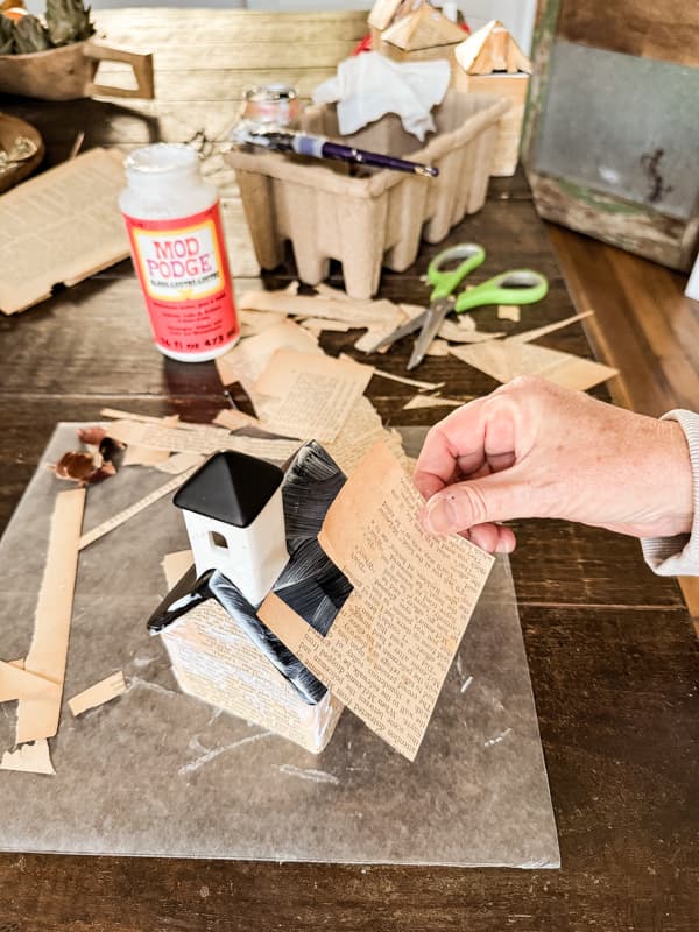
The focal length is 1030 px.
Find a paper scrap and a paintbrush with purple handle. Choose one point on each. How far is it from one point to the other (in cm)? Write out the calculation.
Paper scrap: at (388, 604), depth ≈ 55.0 cm
Paintbrush with purple handle: at (325, 149), depth ≈ 82.3 cm
Offset in the image plane ≈ 32.9 cm
Depth offset = 82.3 - 55.0 = 27.3 cm
Total distance = sqrt(offset in the image plane^2 + depth offset^2) = sqrt(32.9^2 + 27.3^2) = 42.8 cm
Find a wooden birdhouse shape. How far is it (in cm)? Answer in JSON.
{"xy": [237, 578], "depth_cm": 50.2}
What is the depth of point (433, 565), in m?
0.57
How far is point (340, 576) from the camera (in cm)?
53.7
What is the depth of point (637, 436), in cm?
59.8
